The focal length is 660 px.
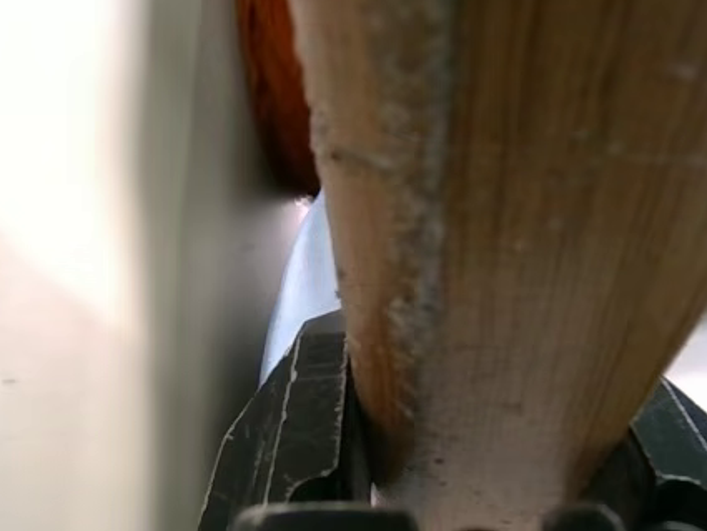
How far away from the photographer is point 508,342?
0.067 m

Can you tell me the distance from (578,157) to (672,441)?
32 mm

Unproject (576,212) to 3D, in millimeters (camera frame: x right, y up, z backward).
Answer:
(21, 5, -60)

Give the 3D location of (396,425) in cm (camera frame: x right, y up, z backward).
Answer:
(0.5, -1.7, -6.7)

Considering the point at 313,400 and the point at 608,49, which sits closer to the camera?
the point at 608,49

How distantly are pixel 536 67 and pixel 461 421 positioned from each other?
1.34 inches

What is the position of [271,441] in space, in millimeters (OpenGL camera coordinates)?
(-8, -19, -68)

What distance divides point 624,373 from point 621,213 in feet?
0.051

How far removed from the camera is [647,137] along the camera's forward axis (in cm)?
5.5

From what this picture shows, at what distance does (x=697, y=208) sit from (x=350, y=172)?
0.033 metres

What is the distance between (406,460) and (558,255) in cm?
2.8

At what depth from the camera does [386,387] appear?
66 millimetres

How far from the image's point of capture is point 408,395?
0.065 meters

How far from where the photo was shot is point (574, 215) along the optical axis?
0.060 meters

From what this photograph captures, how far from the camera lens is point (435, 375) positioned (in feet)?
0.216

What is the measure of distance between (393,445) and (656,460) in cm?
2.7

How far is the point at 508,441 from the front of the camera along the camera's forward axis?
0.214 ft

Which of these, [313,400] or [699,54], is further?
[313,400]

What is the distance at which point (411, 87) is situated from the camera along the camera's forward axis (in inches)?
2.18

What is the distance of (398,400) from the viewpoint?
0.214 ft
